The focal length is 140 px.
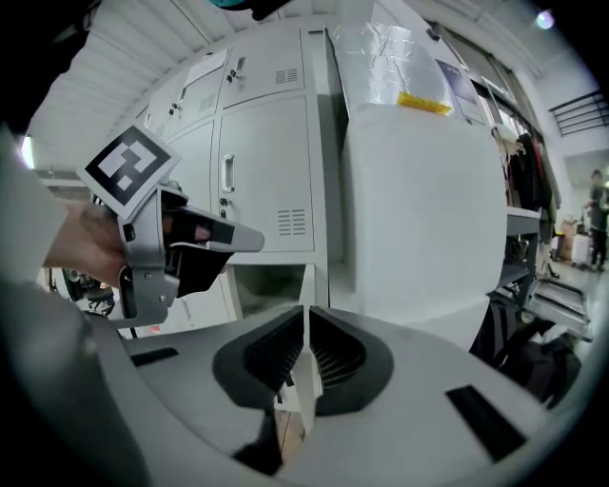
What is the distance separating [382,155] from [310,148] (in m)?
0.174

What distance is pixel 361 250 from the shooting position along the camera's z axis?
378 mm

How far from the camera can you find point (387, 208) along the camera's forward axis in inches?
11.62

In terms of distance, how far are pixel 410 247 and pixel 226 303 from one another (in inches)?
22.59

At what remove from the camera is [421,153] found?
0.237 m

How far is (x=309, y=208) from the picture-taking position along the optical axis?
36.4 cm

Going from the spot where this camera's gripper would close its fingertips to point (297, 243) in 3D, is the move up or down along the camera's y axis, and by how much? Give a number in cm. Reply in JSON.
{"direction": "up", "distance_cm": 4.4}

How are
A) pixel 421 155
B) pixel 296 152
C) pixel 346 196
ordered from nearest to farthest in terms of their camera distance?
pixel 421 155 → pixel 296 152 → pixel 346 196

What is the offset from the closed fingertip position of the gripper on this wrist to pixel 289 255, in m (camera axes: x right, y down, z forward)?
(-0.039, -0.010, 0.284)

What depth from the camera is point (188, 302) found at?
0.470 metres

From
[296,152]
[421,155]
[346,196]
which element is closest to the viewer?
[421,155]

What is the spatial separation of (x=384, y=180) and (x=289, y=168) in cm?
23.5

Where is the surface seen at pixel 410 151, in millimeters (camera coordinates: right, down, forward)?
(234, -198, 252)

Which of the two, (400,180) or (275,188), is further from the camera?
(275,188)

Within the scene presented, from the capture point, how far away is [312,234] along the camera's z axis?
374 mm

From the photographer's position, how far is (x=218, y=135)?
14.22 inches

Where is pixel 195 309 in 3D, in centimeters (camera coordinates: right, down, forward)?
(-45.6, 28.9, 47.0)

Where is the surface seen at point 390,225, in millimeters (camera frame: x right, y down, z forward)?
(190, -31, 298)

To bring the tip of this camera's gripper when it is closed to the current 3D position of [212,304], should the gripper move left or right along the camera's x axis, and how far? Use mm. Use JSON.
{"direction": "left", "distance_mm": 340}

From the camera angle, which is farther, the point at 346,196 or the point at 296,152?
the point at 346,196

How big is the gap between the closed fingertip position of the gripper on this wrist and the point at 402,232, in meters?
0.297

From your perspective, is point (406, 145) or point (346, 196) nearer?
point (406, 145)

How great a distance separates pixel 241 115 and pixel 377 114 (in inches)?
15.33

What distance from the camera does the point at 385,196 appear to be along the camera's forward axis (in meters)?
0.292

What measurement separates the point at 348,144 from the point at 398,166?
170mm

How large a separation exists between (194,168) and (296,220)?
40.9 centimetres

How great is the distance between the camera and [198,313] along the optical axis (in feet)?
1.542
